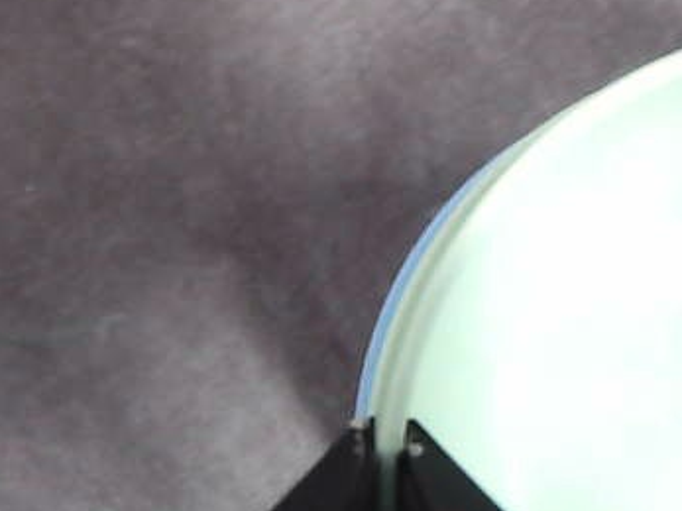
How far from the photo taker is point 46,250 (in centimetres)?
20.8

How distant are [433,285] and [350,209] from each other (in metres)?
0.09

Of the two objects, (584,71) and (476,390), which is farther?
(584,71)

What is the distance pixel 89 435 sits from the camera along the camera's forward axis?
205 mm

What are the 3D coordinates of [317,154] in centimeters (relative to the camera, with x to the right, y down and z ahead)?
(-0.6, -2.5, 21.7)

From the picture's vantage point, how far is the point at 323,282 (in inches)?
8.42

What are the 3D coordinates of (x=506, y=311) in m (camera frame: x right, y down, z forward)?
(0.031, 0.010, 0.164)

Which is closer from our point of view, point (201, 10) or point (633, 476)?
point (633, 476)

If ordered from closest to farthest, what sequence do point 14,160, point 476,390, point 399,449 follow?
point 399,449 → point 476,390 → point 14,160

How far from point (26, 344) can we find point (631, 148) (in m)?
0.14

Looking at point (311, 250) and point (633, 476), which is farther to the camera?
point (311, 250)

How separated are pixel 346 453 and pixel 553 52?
0.468 feet

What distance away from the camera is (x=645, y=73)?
13.2cm

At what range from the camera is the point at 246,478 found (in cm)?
20.8

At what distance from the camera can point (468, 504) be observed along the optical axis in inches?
3.98

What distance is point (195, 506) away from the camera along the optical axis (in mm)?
206

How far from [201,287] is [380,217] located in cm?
4.6

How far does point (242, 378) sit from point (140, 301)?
30 mm

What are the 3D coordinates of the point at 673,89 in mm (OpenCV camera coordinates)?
(53, -27, 142)

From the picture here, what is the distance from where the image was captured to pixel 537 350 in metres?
0.17

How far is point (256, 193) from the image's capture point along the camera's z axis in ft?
0.70

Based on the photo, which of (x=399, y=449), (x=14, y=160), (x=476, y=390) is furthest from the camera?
(x=14, y=160)

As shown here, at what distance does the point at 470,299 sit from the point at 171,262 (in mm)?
83
